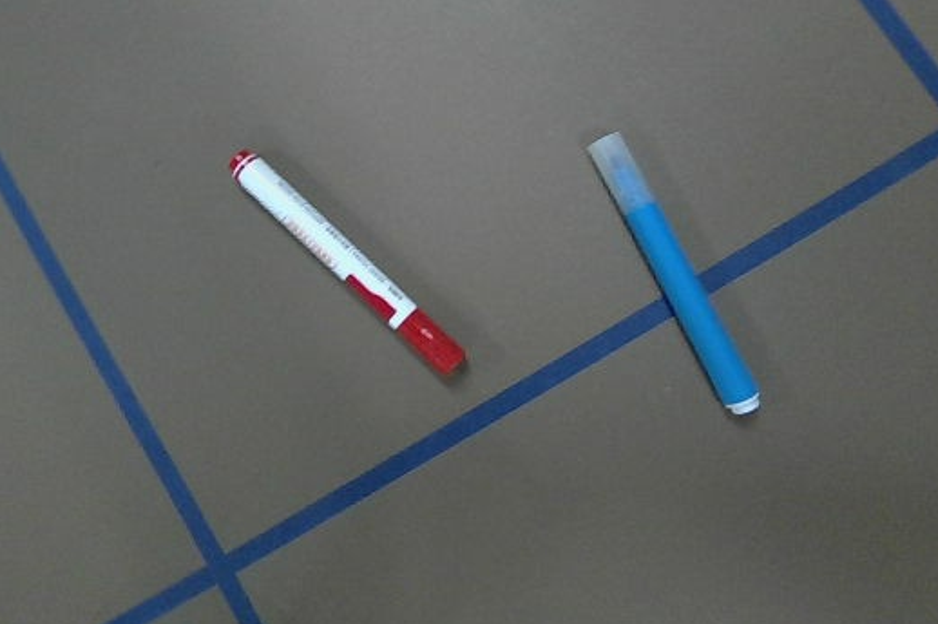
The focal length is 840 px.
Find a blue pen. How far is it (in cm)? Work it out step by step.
Position in the image: (679, 283)
Edge pixels: (602, 138), (749, 412)
Span in pixels = √((749 − 602)² + (412 − 138)²) = 311 px
Actual span ≈ 13.4 cm
Depth = focal length × actual span ÷ span in pixels = 840 × 13.4 ÷ 311 = 36.2 cm
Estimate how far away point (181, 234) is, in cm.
41.1
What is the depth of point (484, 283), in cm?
38.7
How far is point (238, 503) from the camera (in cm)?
39.5
